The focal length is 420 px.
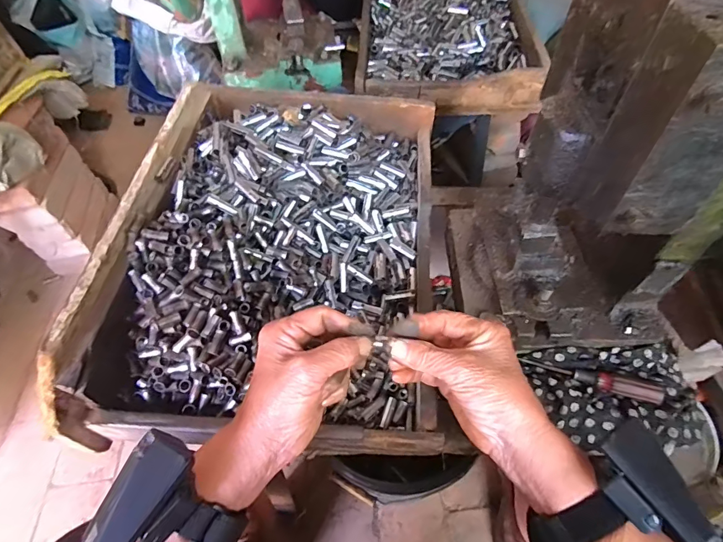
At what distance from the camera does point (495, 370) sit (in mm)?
302

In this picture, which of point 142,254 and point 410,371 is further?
point 142,254

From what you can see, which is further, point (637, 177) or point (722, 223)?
point (722, 223)

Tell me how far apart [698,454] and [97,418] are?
833 millimetres

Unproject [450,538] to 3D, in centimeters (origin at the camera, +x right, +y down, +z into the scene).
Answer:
(15.2, 45.9, 71.5)

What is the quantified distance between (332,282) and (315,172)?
14.8 centimetres

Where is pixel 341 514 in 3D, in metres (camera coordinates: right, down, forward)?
(-0.035, 0.428, 0.737)

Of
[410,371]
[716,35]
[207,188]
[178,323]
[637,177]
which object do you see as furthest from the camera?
[207,188]

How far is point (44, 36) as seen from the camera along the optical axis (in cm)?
142.6

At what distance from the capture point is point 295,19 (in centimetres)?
80.4

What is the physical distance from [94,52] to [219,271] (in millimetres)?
1589

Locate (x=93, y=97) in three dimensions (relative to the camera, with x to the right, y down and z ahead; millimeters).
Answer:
(-1044, -678, 1647)

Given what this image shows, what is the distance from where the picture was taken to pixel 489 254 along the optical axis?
0.52m

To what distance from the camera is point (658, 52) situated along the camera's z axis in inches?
10.15

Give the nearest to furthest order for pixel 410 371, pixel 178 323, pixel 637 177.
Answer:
1. pixel 637 177
2. pixel 410 371
3. pixel 178 323

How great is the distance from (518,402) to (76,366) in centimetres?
37.5

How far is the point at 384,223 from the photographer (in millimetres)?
563

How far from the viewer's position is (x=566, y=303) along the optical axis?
1.560 ft

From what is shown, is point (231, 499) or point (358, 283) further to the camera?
point (358, 283)

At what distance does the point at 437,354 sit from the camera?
0.32 metres

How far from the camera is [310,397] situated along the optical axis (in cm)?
29.1

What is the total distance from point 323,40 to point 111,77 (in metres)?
1.29

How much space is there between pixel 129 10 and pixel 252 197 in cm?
114.2
